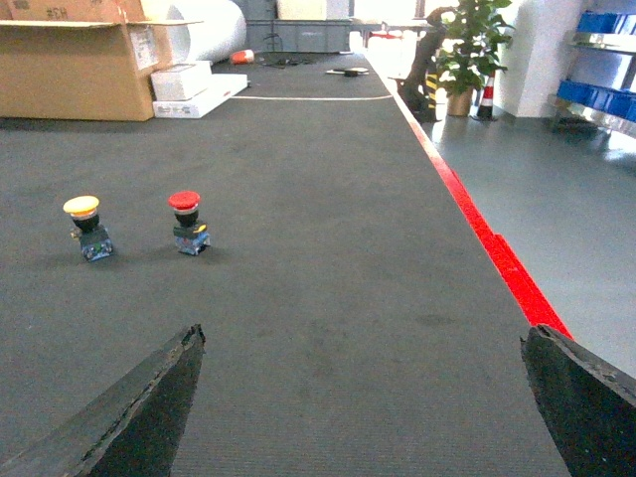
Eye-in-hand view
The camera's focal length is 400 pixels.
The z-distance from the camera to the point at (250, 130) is 106.4cm.
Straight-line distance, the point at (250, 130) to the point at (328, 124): 21.6cm.
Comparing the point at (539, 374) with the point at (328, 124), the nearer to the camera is the point at (539, 374).
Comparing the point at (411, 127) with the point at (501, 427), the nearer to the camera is the point at (501, 427).
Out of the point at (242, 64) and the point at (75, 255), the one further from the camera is the point at (242, 64).
